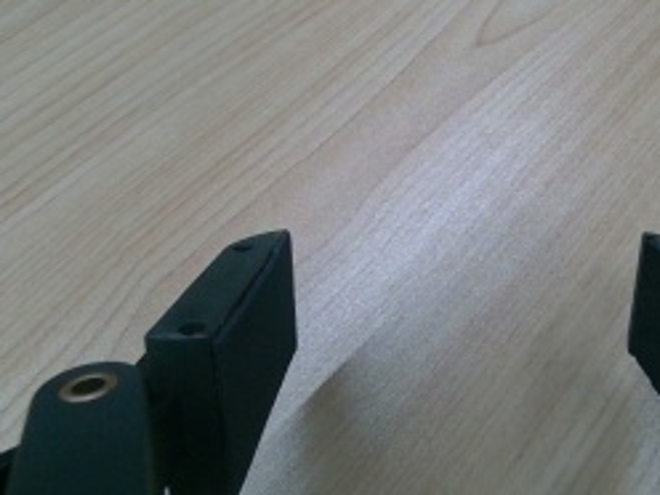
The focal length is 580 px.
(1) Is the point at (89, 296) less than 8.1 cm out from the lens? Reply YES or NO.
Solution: NO
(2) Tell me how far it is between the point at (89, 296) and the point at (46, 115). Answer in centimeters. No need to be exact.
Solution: Approximately 6 cm.
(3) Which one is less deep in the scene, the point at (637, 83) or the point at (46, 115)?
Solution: Closer: the point at (637, 83)
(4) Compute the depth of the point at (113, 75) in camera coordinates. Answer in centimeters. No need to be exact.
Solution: Approximately 18 cm.
